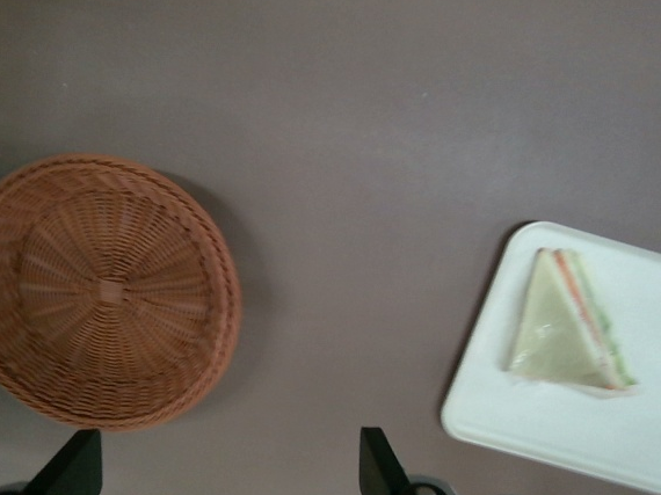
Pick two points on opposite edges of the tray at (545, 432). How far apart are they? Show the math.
True size ≈ 26.8 cm
Edge pixels: (547, 463), (609, 241)
Apparent size = √((609 − 547)² + (463 − 241)²) = 230 px
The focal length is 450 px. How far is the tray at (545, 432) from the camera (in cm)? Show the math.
Depth = focal length × true size ÷ apparent size = 450 × 26.8 ÷ 230 = 52.4 cm
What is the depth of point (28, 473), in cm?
55.3
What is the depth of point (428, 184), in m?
0.473
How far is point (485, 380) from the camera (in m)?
0.511
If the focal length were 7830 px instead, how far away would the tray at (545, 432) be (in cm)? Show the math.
Depth = focal length × true size ÷ apparent size = 7830 × 26.8 ÷ 230 = 912.4 cm
